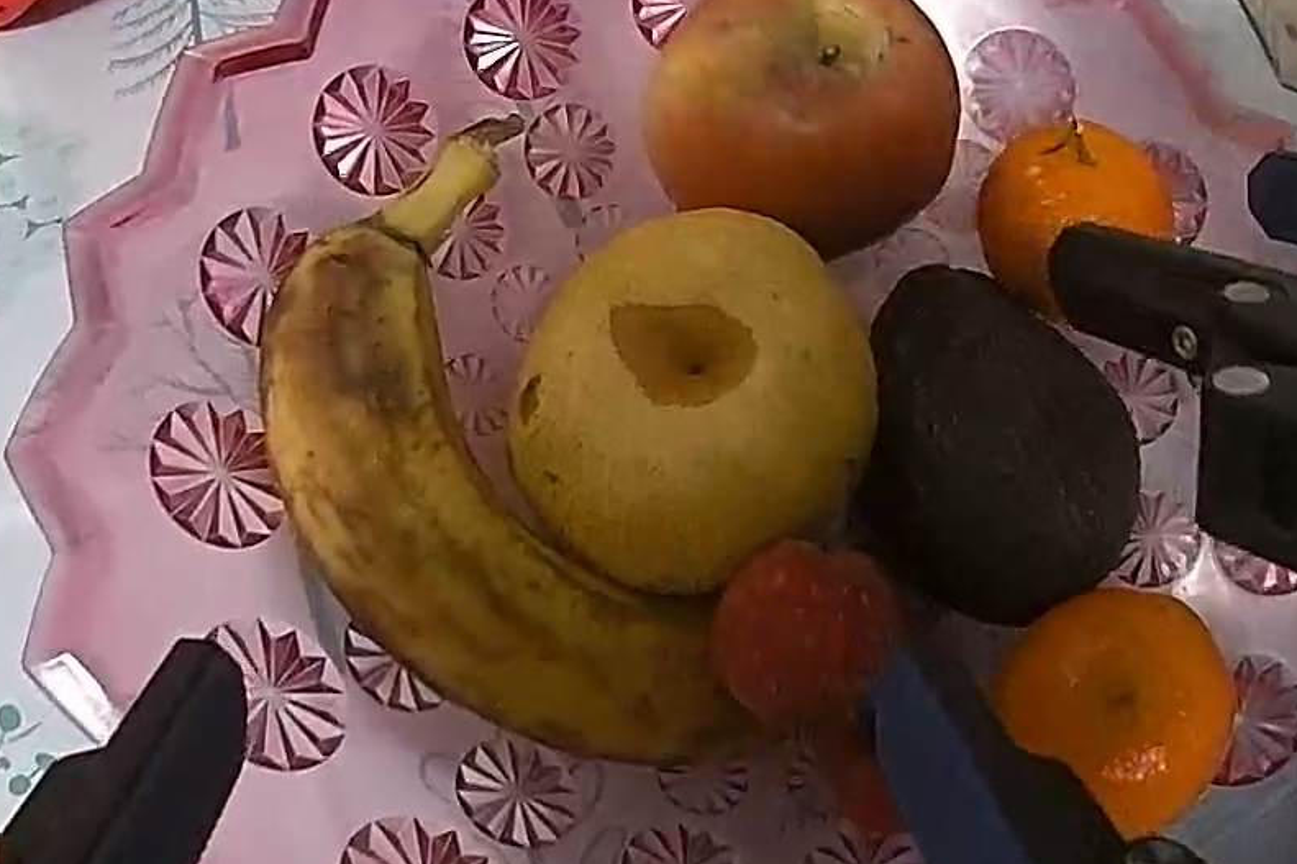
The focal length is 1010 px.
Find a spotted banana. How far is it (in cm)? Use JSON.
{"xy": [391, 497], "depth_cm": 16.6}
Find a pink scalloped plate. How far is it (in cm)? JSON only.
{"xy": [164, 302], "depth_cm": 18.2}
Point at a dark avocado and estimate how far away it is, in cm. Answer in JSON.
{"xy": [1009, 448], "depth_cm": 16.9}
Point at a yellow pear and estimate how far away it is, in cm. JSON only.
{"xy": [689, 400], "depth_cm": 16.8}
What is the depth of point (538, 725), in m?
0.165
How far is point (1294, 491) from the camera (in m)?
0.088
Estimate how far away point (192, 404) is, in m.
0.181
